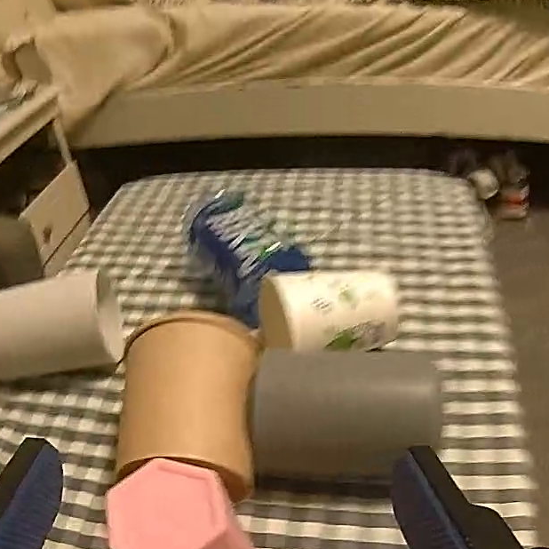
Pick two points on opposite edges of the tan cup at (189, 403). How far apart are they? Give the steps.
True span ≈ 6.7 cm
Endpoints: (123, 398), (246, 409)
Apparent span = sqrt((246 - 123)^2 + (409 - 398)^2) = 123 px
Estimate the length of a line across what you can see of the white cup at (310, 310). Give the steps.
True span ≈ 9.2 cm
Endpoints: (259, 310), (398, 310)
Apparent span = 398 - 259 = 139 px
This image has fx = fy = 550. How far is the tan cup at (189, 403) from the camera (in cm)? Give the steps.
Distance from the camera = focal length * true span / apparent span = 550 * 6.7 / 123 = 30.0 cm
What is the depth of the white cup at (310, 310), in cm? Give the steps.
Distance from the camera = focal length * true span / apparent span = 550 * 9.2 / 139 = 36.4 cm
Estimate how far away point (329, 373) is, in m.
0.282
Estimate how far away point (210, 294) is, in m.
0.456
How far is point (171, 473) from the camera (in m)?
0.220
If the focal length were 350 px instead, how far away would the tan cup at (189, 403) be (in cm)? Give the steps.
Distance from the camera = focal length * true span / apparent span = 350 * 6.7 / 123 = 19.1 cm
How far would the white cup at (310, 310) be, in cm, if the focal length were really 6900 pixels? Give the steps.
Distance from the camera = focal length * true span / apparent span = 6900 * 9.2 / 139 = 456.7 cm
